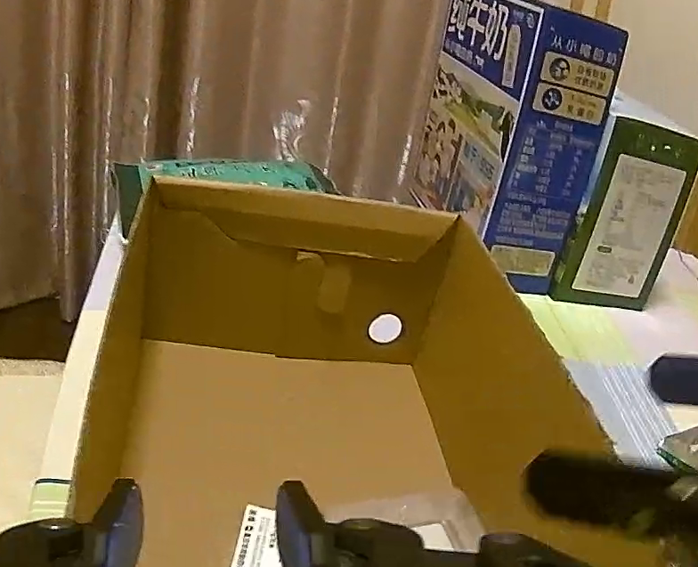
> Estimate how far from the lens the spot at pixel 187,87 is. (Unit: centimetres) Tell me briefly.
The depth is 140.8 centimeters.
> Can you tell me whether the spot at pixel 614,517 or the spot at pixel 462,134 is closer to the camera? Tell me briefly.
The spot at pixel 614,517 is closest.
> How far back from the lens is the spot at pixel 41,330 in centimetres? Tell me briefly.
Around 159.2 centimeters.
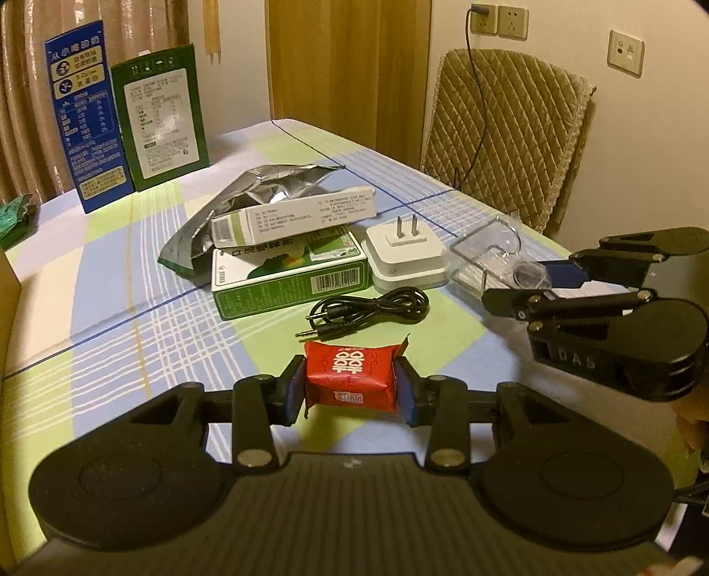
> Estimate how far from the lens the spot at pixel 142,118 is. (Unit: centimetres) Tell me briefly.
The depth is 34.7 centimeters.
> Can you tell me whether the spot at pixel 372,127 or the spot at pixel 319,279 is closer to the camera? Tell me briefly.
The spot at pixel 319,279 is closest.
> How far back from the lens is the spot at pixel 391,114 in centimetres? Tell me briefly.
Around 83.7 centimeters.
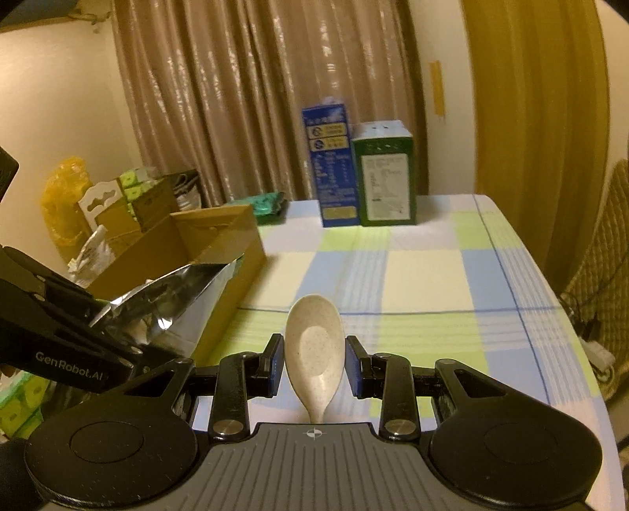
> Estimate how far from the lens the spot at pixel 102,84 is. (Unit: centimetres) Tell me briefly.
The depth is 129.7 centimeters.
> Can you tell me whether the spot at pixel 270,162 or the spot at pixel 328,43 is closer to the camera? Tell me briefly.
The spot at pixel 328,43 is closest.
> How far back from the lens is the spot at pixel 376,57 in centimetres? Tell me briefly.
Around 114.7 centimeters.
